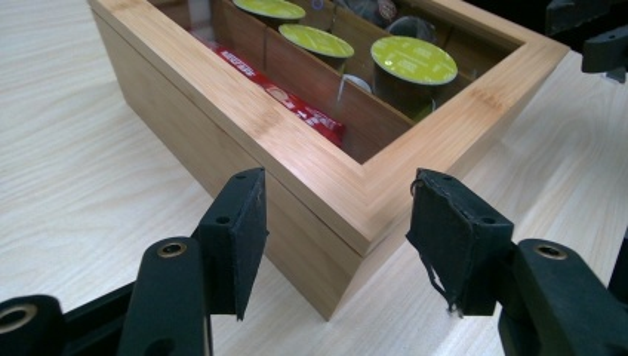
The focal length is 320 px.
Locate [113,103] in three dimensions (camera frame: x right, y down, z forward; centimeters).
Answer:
(-16.1, -6.0, 25.7)

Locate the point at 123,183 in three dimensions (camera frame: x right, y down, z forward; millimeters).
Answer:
(-124, 4, 209)

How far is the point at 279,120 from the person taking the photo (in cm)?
13.7

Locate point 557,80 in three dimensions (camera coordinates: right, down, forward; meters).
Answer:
(0.287, -0.113, 0.372)

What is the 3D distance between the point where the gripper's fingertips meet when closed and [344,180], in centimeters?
1.0

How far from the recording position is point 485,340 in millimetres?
173

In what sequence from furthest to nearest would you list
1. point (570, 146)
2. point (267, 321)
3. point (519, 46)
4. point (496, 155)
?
1. point (570, 146)
2. point (496, 155)
3. point (519, 46)
4. point (267, 321)

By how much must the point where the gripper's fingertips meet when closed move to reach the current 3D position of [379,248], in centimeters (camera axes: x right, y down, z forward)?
(1.6, 2.2, 1.6)

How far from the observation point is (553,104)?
33.8cm

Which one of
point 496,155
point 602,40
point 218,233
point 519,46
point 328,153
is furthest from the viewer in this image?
point 496,155

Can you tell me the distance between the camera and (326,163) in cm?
12.4

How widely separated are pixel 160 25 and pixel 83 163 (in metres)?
0.11

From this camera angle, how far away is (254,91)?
148mm

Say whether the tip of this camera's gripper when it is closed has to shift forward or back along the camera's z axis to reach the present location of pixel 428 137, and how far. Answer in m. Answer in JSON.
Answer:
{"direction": "forward", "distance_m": 0.028}

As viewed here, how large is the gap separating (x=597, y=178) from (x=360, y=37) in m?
0.23

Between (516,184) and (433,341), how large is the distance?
0.15 m

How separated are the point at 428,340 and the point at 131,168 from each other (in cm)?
21.3

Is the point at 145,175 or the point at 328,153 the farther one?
the point at 145,175

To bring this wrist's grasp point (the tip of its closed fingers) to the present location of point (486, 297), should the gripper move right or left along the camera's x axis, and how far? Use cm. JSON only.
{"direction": "right", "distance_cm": 3.0}

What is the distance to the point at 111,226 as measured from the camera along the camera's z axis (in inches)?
7.45

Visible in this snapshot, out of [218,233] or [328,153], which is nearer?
[218,233]

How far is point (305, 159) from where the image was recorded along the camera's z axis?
12.5cm

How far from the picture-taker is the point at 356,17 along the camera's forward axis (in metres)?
0.24

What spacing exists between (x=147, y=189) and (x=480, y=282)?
0.20 m

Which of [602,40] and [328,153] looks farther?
[602,40]

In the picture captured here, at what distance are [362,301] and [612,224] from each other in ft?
0.69

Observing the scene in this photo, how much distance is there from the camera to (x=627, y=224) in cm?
24.0
